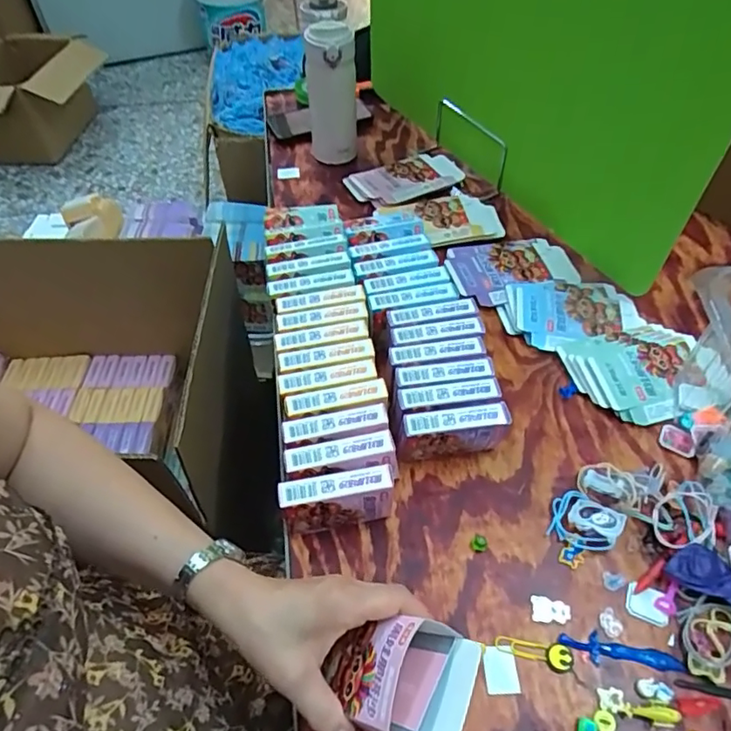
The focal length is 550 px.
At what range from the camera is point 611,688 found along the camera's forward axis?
41.7 cm

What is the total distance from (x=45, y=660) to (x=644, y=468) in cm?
48.8

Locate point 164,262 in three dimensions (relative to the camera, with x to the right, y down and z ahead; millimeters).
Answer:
(-264, -136, 725)

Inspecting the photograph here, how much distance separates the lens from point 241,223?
1.096 metres

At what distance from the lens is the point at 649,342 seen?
0.604 m

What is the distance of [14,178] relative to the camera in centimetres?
203.4

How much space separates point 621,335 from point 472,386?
0.746 ft

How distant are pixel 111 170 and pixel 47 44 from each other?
25.42 inches

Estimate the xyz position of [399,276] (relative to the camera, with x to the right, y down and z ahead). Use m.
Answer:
(0.037, -0.096, 0.601)

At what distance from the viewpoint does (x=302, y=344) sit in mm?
543

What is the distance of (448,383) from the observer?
51.4cm

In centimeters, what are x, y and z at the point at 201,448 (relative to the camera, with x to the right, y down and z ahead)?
(-25.0, 12.6, 83.9)

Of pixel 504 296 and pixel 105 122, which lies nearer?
pixel 504 296

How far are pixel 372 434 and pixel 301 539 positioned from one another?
4.48 inches

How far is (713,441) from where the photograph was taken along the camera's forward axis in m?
0.516

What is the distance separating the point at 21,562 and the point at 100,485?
0.448 ft

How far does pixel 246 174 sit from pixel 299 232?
0.525 meters

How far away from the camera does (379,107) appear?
3.309 feet

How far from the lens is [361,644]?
0.370 metres

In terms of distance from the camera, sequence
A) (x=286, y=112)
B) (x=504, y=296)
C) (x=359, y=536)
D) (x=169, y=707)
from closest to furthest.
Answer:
1. (x=169, y=707)
2. (x=359, y=536)
3. (x=504, y=296)
4. (x=286, y=112)

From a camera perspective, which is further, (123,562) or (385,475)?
(385,475)

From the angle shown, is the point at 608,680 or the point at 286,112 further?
the point at 286,112

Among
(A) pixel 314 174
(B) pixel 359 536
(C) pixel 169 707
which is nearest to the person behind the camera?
(C) pixel 169 707
